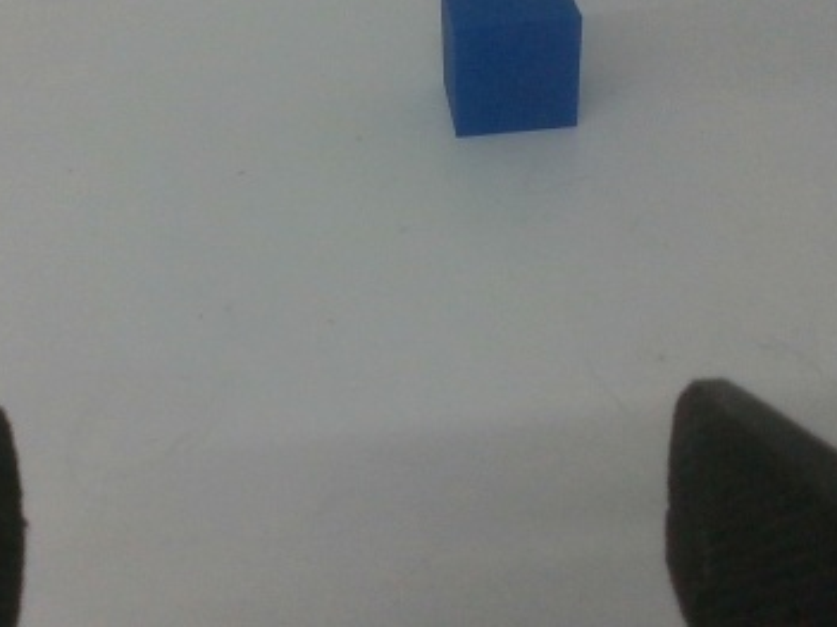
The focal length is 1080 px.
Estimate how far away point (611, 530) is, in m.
0.280
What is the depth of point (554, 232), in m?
0.390
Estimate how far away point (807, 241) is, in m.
0.368
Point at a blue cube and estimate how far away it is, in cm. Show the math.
Pixel: (511, 10)
Edges: (444, 57), (577, 45)
Apparent size = sqrt((577 - 444)^2 + (57 - 45)^2) = 134 px
Real size: about 5.2 cm
Depth = focal length * real size / apparent size = 1080 * 5.2 / 134 = 41.9 cm
